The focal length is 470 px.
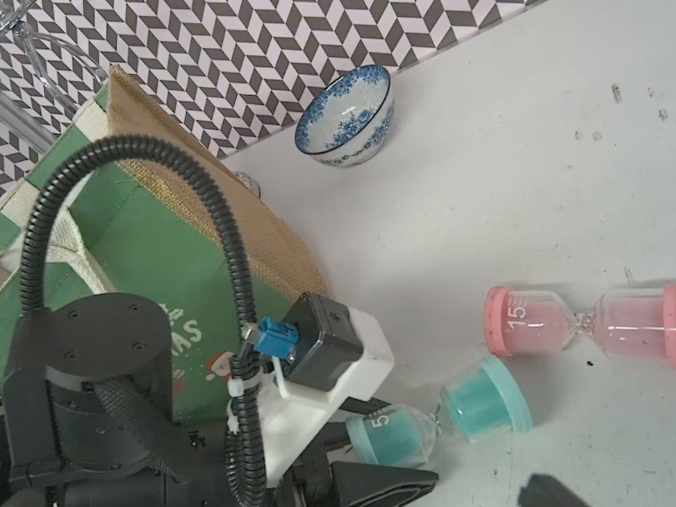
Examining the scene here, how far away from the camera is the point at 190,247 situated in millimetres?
319

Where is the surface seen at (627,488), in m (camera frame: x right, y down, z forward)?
(0.141, 0.110, 0.264)

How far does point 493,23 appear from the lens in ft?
1.797

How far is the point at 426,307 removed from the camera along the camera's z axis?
0.378m

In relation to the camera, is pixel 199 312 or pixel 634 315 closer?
pixel 634 315

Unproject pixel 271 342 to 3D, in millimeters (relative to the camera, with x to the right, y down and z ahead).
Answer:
(-30, 36, 201)

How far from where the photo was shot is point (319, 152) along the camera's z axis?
507mm

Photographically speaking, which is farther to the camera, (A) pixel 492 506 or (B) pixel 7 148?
(B) pixel 7 148

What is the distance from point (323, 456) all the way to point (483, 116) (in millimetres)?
336

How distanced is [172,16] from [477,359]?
1.763 ft

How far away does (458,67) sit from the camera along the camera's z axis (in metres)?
0.523

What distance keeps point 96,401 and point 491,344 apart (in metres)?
0.238

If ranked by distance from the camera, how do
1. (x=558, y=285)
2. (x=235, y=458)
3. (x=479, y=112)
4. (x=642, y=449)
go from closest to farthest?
(x=235, y=458) → (x=642, y=449) → (x=558, y=285) → (x=479, y=112)

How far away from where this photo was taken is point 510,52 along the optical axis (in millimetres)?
494

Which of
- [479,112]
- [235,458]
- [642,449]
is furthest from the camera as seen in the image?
[479,112]

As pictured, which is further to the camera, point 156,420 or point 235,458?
point 235,458

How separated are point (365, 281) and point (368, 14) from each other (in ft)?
1.041

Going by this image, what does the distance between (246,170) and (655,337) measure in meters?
0.497

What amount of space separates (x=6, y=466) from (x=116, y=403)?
81mm

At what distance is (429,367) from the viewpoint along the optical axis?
13.76 inches

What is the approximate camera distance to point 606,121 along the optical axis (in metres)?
0.394

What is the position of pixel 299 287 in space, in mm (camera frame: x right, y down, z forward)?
(-34, 27, 391)

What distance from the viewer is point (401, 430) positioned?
0.968 feet
